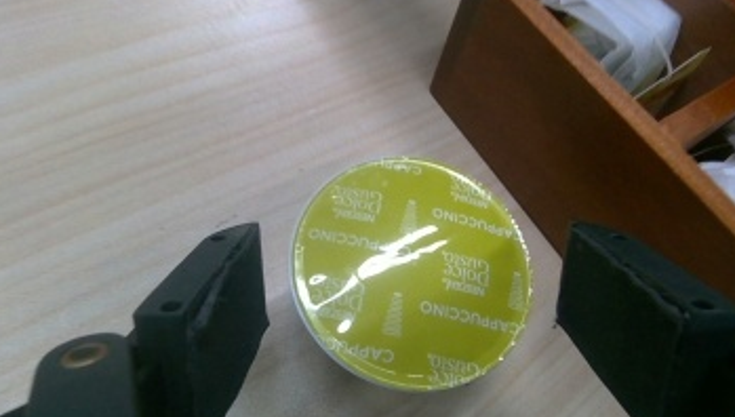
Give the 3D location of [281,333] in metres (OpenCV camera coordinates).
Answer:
(-0.023, 0.034, 0.122)

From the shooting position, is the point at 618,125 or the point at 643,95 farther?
the point at 643,95

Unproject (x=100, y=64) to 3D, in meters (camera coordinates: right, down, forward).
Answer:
(-0.089, -0.048, 0.153)

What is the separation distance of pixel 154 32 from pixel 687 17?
0.175 meters

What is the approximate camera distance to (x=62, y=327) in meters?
0.115

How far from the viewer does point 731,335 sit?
0.202ft

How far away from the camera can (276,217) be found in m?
0.137

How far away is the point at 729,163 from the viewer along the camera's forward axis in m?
0.123

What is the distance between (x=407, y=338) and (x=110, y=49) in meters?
0.141

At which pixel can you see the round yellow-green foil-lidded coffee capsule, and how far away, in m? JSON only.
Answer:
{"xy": [411, 272], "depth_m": 0.097}

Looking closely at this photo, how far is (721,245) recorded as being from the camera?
9.7 centimetres

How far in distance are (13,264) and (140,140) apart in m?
0.048

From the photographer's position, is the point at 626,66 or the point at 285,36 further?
the point at 285,36

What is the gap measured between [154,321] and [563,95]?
0.106 meters

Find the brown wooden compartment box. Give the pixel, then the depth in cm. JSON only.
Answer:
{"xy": [565, 129], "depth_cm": 12.1}

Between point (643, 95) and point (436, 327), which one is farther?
point (643, 95)

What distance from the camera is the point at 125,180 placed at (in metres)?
0.136

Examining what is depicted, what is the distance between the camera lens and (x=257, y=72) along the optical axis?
0.161m

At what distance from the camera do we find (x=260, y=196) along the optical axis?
139 mm
